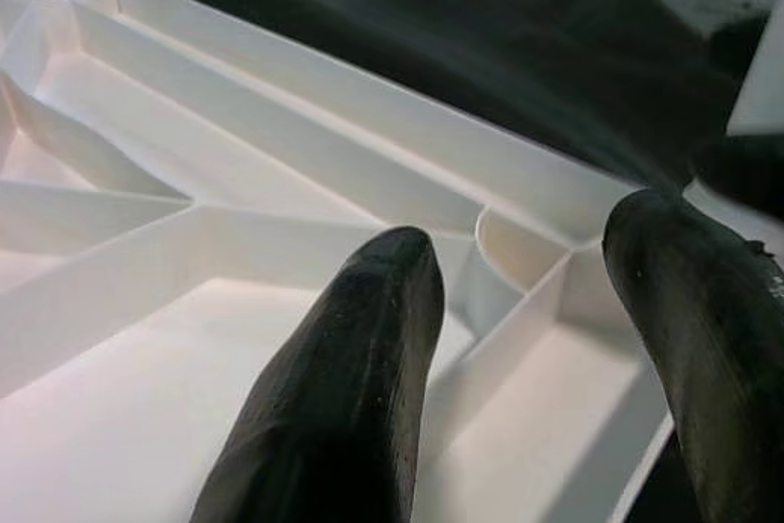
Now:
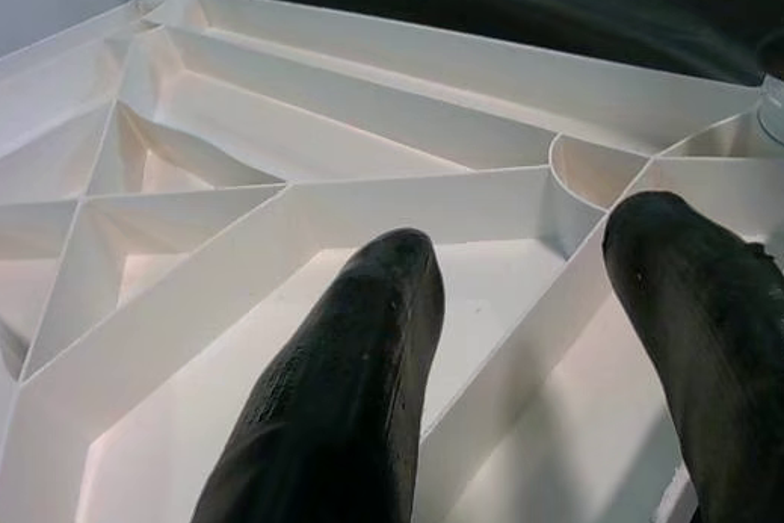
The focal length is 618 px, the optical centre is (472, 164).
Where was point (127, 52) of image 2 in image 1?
[17, 16]
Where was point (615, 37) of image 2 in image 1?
[540, 122]
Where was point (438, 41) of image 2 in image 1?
[373, 88]
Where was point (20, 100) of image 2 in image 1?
out of view
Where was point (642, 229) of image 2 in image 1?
on the gripper
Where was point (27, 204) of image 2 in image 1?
out of view
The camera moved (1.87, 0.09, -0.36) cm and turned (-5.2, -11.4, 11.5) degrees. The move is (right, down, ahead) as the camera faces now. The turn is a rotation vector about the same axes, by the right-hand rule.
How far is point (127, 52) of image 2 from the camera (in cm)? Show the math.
In image 1: (17, 16)
Lens distortion: small
With the camera's turn undone = (17, 16) rotated by (5.2, 11.4, -11.5) degrees = (155, 51)
Shift in x = 155 - 127 = 28 px
Pixels from centre = 155 - 472 = -317 px
Depth = (focal length * move right - pixels from centre * move ahead) / shift = (618 * 1.87 - (-317) * (-0.36)) / 28 = (1155.66 - 114.12) / 28 = 1041.54 / 28 = 37.2 cm
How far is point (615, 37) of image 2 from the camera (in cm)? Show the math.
In image 1: (540, 122)
Lens distortion: small
With the camera's turn undone = (540, 122) rotated by (5.2, 11.4, -11.5) degrees = (653, 36)
Shift in x = 653 - 615 = 38 px
Pixels from centre = 653 - 472 = 181 px
Depth = (focal length * move right - pixels from centre * move ahead) / shift = (618 * 1.87 - 181 * (-0.36)) / 38 = (1155.66 - (-65.16)) / 38 = 1220.82 / 38 = 32.1 cm
